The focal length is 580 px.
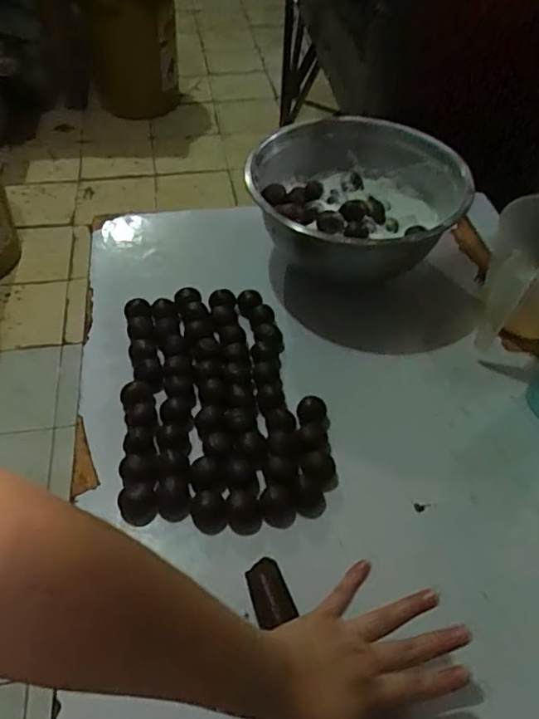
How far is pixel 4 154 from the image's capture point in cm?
226.9

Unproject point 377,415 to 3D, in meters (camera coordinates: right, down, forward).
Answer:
(0.131, 0.068, 0.696)

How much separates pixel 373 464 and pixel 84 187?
199.6 cm

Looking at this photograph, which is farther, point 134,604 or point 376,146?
point 376,146

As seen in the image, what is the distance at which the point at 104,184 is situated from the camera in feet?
7.59

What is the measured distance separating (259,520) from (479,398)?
0.33 m

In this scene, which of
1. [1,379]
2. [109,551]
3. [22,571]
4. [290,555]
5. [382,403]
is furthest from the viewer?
[1,379]

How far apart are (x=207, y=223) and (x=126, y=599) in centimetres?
68.0

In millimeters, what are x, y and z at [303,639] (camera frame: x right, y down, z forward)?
(27, 217, 447)

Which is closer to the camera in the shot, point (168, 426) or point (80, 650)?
point (80, 650)

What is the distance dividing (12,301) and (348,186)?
128.0cm

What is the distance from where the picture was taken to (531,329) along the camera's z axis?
2.538 feet

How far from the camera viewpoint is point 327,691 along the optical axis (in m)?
0.42

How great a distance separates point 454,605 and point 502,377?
0.32m

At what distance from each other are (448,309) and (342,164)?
0.987ft

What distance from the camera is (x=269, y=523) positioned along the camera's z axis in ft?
1.95

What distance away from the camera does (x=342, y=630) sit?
468mm

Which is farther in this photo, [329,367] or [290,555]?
[329,367]

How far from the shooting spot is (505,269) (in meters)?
0.69

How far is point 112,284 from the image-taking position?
82.9 centimetres

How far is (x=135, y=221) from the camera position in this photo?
930 millimetres

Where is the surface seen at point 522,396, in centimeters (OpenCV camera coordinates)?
(32.2, 4.7, 73.3)

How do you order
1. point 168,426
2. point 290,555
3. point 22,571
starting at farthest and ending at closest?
point 168,426 → point 290,555 → point 22,571
